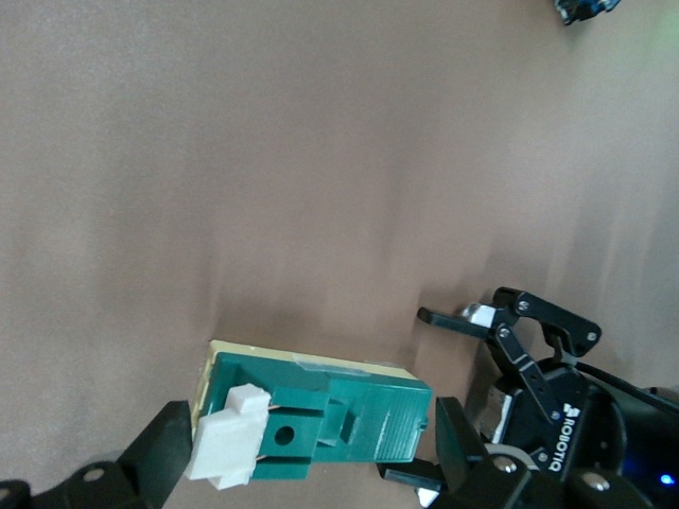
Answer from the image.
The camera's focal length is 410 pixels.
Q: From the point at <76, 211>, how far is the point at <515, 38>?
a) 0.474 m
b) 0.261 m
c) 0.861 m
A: b
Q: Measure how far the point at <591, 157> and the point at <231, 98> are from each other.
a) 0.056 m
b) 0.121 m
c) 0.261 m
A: c
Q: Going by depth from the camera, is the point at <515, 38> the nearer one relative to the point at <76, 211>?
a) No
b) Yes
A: a
